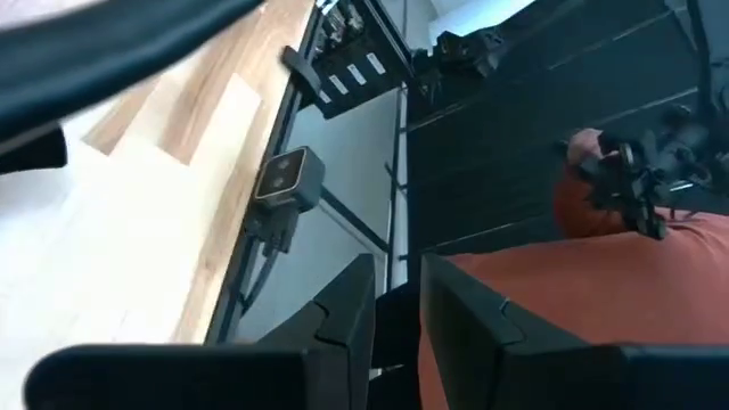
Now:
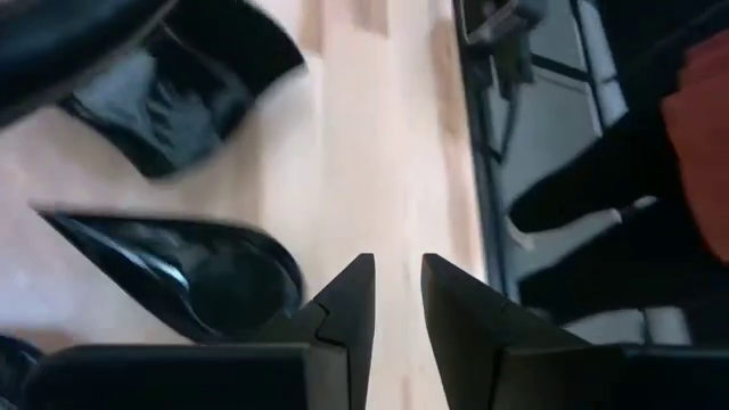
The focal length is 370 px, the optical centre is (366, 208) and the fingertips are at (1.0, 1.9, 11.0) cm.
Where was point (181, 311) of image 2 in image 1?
out of view
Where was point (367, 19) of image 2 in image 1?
[173, 146]
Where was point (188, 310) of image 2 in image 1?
out of view
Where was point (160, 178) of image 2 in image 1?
out of view
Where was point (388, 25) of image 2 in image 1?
[192, 157]
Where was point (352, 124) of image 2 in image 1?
[105, 224]
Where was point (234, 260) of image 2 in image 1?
out of view
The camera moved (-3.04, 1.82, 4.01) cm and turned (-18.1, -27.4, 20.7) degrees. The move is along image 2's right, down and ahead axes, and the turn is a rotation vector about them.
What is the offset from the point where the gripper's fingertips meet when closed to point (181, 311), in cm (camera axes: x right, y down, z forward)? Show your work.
In image 1: out of view, so can't triangulate
Depth ≈ 13.7 cm
Right of the camera = (x − centre x) × depth ÷ focal length = (181 − 366) × 13.7 ÷ 370 = -6.8 cm
Down from the camera = (y − centre y) × depth ÷ focal length = (311 − 208) × 13.7 ÷ 370 = 3.8 cm
From the fingertips = (right, down, depth) − fingertips = (-6.8, 3.8, 13.7) − (1.0, 1.9, 11.0) = (-7.8, 1.9, 2.7) cm
Would the fingertips close on that exact spot? no
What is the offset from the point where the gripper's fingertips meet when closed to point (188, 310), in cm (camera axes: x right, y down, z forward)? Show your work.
In image 1: out of view, so can't triangulate
Depth ≈ 13.8 cm
Right of the camera = (x − centre x) × depth ÷ focal length = (188 − 366) × 13.8 ÷ 370 = -6.6 cm
Down from the camera = (y − centre y) × depth ÷ focal length = (310 − 208) × 13.8 ÷ 370 = 3.8 cm
From the fingertips = (right, down, depth) − fingertips = (-6.6, 3.8, 13.8) − (1.0, 1.9, 11.0) = (-7.6, 1.9, 2.8) cm
Would the fingertips close on that exact spot? no
